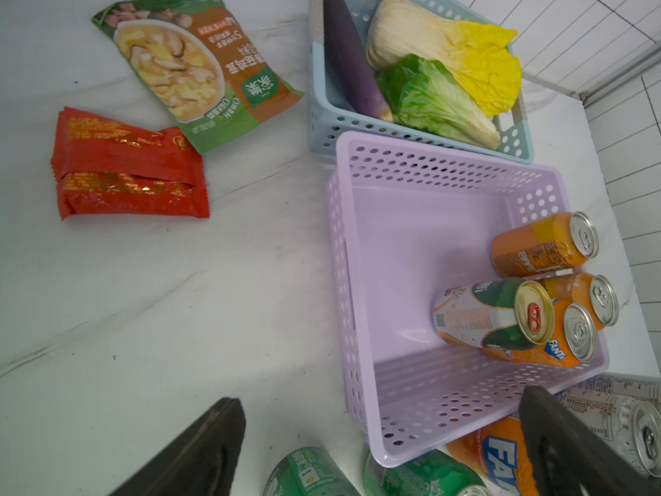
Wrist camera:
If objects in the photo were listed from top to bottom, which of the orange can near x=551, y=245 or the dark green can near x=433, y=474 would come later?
the dark green can

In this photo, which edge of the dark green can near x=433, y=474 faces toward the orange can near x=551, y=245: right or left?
right

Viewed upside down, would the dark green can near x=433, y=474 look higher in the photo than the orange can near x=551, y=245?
yes

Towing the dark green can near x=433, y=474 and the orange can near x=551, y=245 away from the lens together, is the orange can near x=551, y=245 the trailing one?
no

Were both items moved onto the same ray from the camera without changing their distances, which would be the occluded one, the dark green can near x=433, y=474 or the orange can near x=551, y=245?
the orange can

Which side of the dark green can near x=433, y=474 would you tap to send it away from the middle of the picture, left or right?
left

